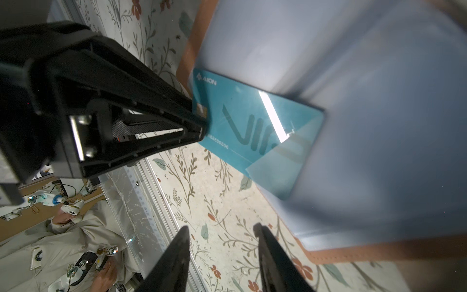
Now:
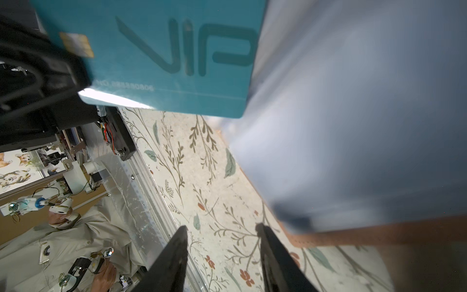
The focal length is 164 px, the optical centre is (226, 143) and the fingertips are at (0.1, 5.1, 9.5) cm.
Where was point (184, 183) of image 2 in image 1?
[195, 193]
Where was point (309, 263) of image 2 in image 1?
[323, 277]
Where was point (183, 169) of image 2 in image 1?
[194, 179]
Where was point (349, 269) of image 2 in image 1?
[363, 283]
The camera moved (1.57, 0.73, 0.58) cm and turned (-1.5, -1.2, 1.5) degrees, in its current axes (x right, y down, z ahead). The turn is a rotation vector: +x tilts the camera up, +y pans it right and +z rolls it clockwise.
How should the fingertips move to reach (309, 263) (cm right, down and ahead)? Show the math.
Same point in image 1: (323, 277)
Lens distortion: small
Without the rotation = (323, 277) rotated by (1.5, 1.2, -1.5) degrees = (329, 269)
Shift in x = 329 − 309 = 20 px
Pixels from centre = 329 − 226 = 103 px
Depth = (focal length × move right − pixels from centre × move ahead) / shift = (164 × 1.57 − 103 × 0.58) / 20 = (257.48 − 59.74) / 20 = 197.74 / 20 = 9.9 cm
Right of the camera ≈ 5.0 cm
Down from the camera ≈ 6.8 cm
From the fingertips = (right, down, depth) − fingertips = (5.0, 6.8, 9.9) − (0.1, 5.1, 9.5) = (4.9, 1.7, 0.4) cm
Between the fingers? maybe
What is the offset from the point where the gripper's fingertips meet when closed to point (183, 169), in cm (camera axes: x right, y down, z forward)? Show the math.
Same point in image 1: (194, 179)
Lens distortion: small
Without the rotation = (194, 179) rotated by (1.5, 1.2, -1.5) degrees = (199, 175)
Shift in x = 199 − 183 = 16 px
Pixels from centre = 199 − 226 = -27 px
Depth = (focal length × move right − pixels from centre × move ahead) / shift = (164 × 1.57 − (-27) × 0.58) / 16 = (257.48 − (-15.66)) / 16 = 273.14 / 16 = 17.1 cm
Right of the camera ≈ -4.5 cm
Down from the camera ≈ 2.5 cm
From the fingertips = (right, down, depth) − fingertips = (-4.5, 2.5, 17.1) − (0.1, 5.1, 9.5) = (-4.6, -2.6, 7.6) cm
Between the fingers? no
